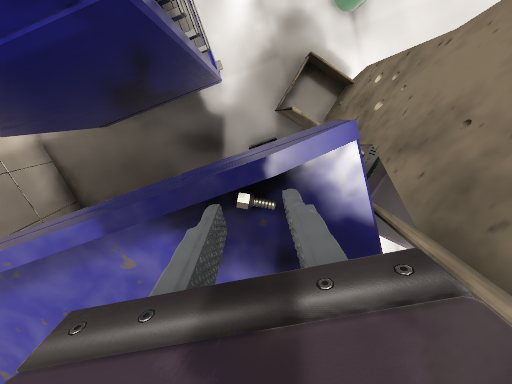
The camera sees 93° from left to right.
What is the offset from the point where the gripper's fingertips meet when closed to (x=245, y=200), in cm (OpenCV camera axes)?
(-0.7, -0.8, 0.1)

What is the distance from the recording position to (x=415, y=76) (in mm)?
522

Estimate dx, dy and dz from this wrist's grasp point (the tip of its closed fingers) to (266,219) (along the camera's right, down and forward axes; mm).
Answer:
(10, 9, 21)

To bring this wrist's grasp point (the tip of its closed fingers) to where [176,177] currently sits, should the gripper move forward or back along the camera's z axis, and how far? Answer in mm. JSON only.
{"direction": "forward", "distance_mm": 34}

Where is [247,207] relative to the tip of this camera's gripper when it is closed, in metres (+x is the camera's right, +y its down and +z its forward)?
(-0.005, -0.003, 0.005)

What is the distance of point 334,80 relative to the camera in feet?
3.150

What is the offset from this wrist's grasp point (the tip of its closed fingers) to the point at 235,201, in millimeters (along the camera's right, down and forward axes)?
(-16, -7, 16)

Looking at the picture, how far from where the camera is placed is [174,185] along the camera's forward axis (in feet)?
0.599

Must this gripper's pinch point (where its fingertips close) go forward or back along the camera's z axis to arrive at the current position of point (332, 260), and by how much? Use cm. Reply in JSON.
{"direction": "back", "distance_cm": 9.5}

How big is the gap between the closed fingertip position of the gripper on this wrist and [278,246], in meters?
0.050

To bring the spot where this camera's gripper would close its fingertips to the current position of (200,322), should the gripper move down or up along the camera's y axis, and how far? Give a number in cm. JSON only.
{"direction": "down", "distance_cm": 1.8}

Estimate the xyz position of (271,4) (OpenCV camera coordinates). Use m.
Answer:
(0.056, -0.682, 0.880)

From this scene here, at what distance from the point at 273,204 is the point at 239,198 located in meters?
0.027

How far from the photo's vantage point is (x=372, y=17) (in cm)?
89.4

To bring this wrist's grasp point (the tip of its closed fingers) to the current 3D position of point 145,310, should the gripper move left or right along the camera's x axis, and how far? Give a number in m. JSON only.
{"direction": "left", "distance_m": 0.031}

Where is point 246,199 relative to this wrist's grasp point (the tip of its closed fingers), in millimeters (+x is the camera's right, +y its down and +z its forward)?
(-6, -9, 1)

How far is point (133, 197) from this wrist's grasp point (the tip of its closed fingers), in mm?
99

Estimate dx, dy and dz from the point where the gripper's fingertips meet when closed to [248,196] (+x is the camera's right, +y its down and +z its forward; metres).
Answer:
(-0.004, -0.011, 0.002)
